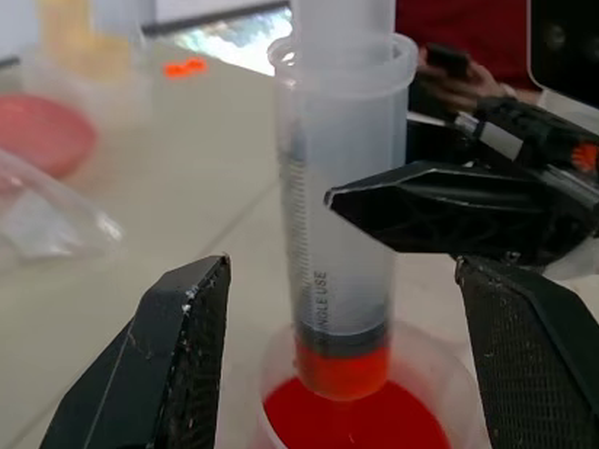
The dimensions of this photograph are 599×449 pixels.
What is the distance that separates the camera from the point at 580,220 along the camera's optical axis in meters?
0.170

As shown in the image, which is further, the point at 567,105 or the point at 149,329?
the point at 567,105

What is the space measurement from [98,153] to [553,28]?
46.9cm

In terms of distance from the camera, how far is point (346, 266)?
0.605 feet

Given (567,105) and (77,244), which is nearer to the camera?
(567,105)

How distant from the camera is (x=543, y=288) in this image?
0.080 meters

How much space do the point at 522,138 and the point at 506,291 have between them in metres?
0.116

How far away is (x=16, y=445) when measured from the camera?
0.986ft

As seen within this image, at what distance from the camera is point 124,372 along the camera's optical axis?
66mm

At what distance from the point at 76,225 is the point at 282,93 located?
0.300m

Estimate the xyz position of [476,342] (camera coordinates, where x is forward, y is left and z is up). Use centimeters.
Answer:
(9.7, -3.0, -2.0)

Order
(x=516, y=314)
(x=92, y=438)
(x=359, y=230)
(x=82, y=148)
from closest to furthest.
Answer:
(x=92, y=438)
(x=516, y=314)
(x=359, y=230)
(x=82, y=148)

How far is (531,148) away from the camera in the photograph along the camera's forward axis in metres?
0.185

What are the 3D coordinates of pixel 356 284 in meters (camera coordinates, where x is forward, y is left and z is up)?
(0.189, -0.019, -0.020)

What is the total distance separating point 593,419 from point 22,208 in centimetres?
41.0

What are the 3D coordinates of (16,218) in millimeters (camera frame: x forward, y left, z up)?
(399, 199, 4)

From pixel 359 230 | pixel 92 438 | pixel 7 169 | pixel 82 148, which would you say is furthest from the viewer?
pixel 82 148

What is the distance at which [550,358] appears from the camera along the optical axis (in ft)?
0.228

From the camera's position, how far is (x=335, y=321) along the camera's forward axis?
198 mm

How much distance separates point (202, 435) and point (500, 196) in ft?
0.418

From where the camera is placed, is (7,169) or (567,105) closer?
(567,105)

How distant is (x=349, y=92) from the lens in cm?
15.5

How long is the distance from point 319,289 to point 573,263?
0.087 m
